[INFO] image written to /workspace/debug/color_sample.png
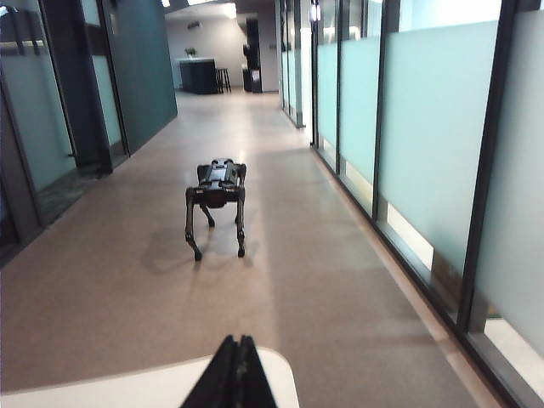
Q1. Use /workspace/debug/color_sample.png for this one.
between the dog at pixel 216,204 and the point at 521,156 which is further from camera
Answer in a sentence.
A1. As for the dog at pixel 216,204 and the point at 521,156, the farther away is the dog at pixel 216,204.

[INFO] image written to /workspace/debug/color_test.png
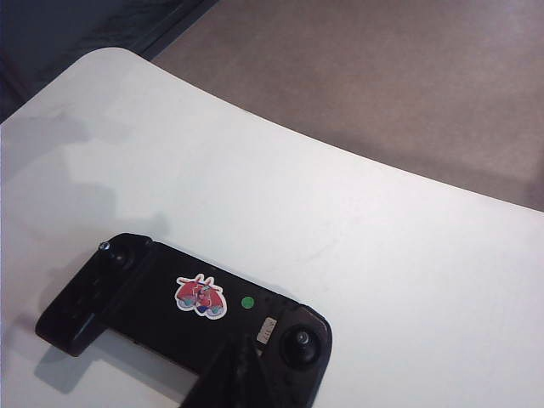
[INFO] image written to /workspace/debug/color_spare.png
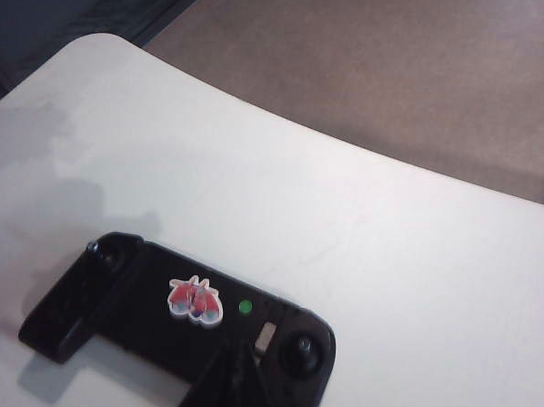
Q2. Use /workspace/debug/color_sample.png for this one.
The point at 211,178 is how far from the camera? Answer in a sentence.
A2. The estimated depth of the point at 211,178 from the camera is 2.42 m.

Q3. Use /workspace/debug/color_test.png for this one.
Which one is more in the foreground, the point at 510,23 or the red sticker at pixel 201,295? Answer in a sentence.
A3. Depth-wise, of the point at 510,23 and the red sticker at pixel 201,295, the nearer is the red sticker at pixel 201,295.

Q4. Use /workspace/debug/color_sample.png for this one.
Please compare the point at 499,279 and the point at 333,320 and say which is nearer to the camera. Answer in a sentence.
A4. Of the point at 499,279 and the point at 333,320, nearest the camera position is the point at 499,279.

